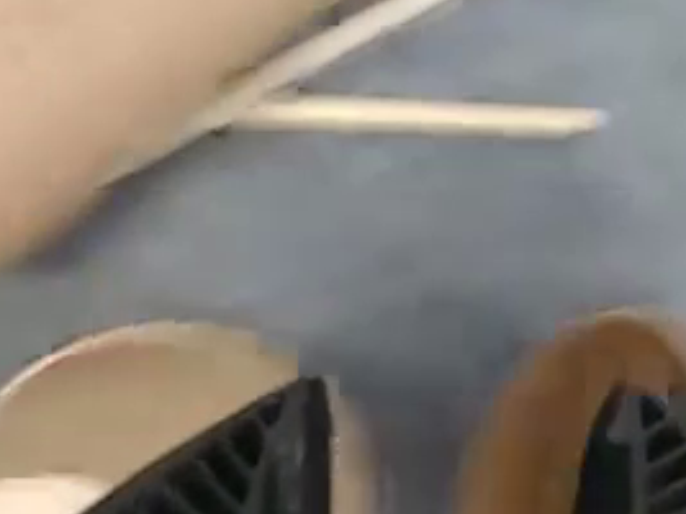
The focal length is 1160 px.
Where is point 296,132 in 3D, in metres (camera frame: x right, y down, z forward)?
(-0.010, -0.027, 0.252)

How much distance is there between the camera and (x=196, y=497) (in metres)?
0.117

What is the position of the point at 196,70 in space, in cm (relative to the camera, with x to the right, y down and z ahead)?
(-2.4, -3.0, 18.7)

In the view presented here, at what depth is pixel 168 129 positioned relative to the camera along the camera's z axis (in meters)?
0.195

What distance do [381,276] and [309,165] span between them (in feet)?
0.095

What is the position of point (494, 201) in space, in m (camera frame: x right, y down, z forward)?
(0.035, -0.013, 0.271)

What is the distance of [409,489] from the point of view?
0.250 metres

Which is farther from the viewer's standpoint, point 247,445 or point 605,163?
point 605,163

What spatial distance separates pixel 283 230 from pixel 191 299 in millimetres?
26

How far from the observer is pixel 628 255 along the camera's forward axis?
0.931 ft

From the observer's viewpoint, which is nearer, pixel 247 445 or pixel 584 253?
pixel 247 445

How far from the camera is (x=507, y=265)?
269 mm

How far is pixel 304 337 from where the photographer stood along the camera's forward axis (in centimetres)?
24.6

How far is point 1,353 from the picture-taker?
0.219 meters

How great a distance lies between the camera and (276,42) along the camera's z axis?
200 millimetres

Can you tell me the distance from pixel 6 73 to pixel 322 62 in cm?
9.5

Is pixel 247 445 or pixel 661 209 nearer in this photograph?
pixel 247 445

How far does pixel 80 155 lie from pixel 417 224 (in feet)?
0.325

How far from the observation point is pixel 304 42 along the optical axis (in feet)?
0.835

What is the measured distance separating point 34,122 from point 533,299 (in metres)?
0.135

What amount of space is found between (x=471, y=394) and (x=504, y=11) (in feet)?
0.304
